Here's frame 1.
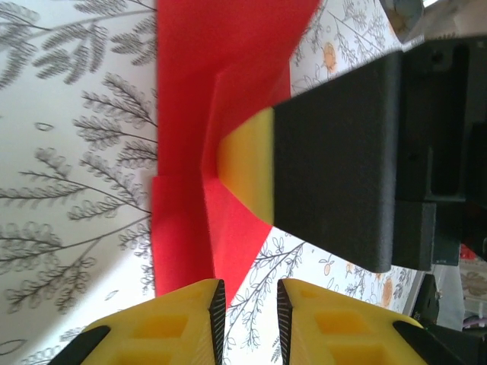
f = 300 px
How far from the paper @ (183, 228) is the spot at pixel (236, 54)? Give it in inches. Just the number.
3.4
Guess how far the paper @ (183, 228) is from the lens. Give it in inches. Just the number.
4.9
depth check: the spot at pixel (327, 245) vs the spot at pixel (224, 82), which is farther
spot at pixel (224, 82)
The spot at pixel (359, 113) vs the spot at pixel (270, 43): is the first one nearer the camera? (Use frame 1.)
yes
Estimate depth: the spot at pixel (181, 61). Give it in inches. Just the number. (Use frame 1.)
4.9
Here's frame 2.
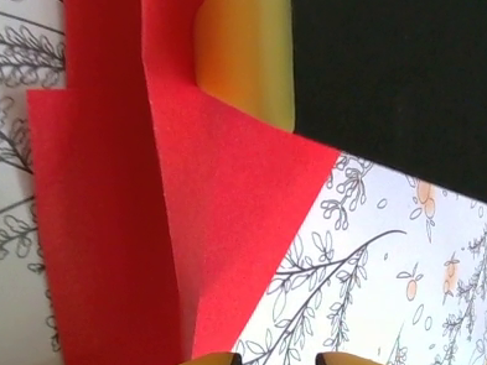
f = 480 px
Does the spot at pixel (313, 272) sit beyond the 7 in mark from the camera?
no
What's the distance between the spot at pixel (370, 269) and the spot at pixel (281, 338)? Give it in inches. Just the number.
1.9
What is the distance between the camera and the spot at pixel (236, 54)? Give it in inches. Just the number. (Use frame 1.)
5.6
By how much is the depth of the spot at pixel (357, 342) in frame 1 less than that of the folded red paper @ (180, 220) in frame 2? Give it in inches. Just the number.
2.0
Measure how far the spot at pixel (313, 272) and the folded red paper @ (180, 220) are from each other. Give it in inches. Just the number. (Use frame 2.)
2.1
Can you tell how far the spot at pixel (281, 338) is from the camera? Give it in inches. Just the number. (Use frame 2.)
5.3
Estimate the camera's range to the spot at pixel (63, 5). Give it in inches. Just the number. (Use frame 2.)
3.7
